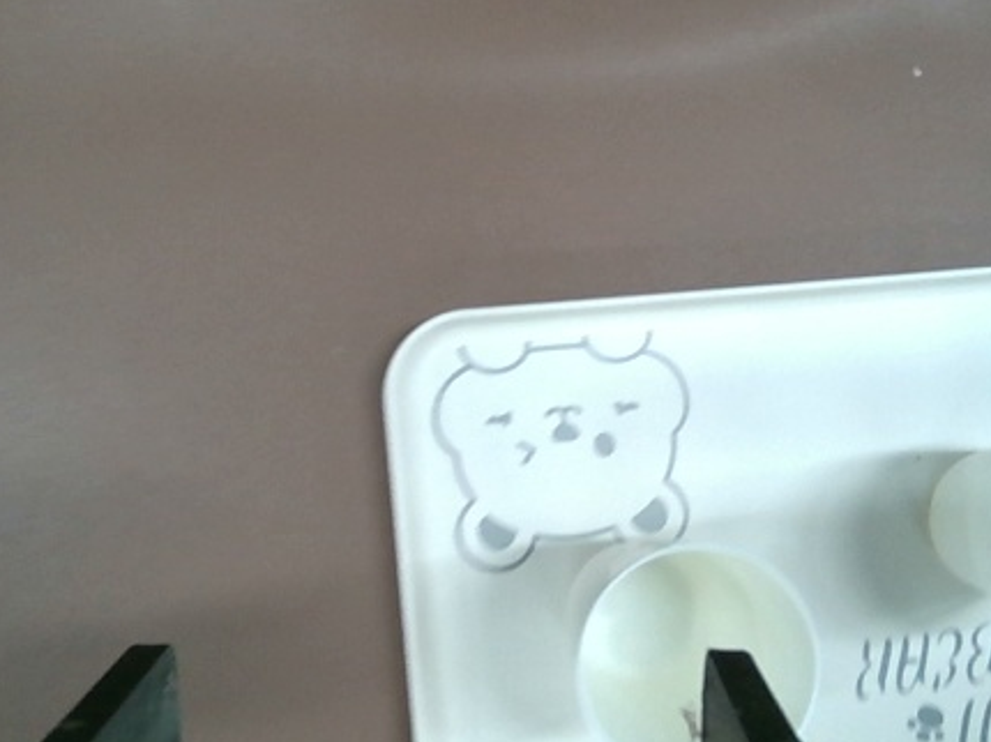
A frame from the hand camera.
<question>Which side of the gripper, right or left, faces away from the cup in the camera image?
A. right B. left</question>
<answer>B</answer>
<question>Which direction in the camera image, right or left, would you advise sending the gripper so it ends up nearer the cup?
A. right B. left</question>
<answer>A</answer>
